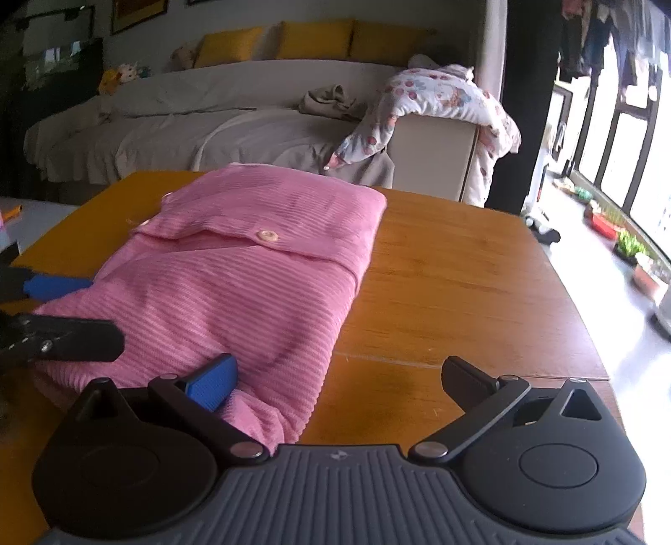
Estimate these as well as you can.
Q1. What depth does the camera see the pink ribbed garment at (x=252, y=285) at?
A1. 15.9 cm

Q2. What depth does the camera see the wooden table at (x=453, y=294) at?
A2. 22.7 cm

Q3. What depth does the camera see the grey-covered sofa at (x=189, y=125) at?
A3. 106.7 cm

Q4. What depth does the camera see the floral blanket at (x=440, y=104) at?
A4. 64.0 cm

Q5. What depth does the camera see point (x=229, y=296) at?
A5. 15.5 cm

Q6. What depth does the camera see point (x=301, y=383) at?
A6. 13.7 cm

